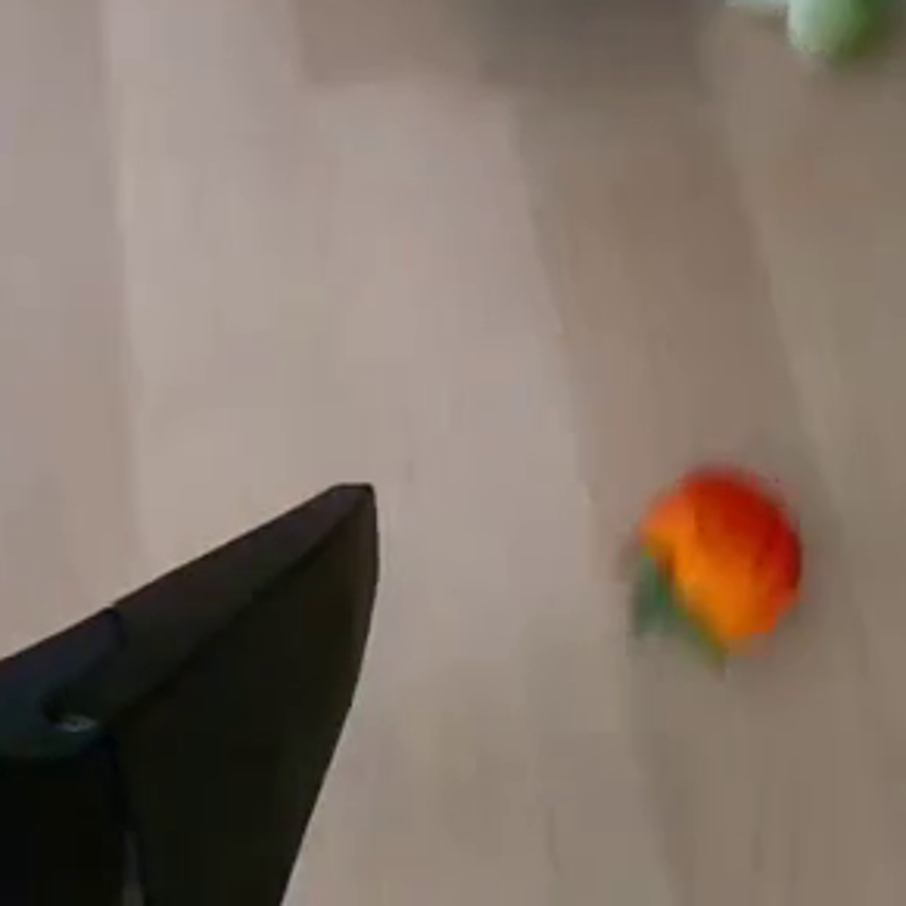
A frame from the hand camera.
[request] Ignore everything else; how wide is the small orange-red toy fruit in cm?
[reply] 2.9 centimeters
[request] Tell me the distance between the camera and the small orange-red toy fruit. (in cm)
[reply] 17.8 centimeters
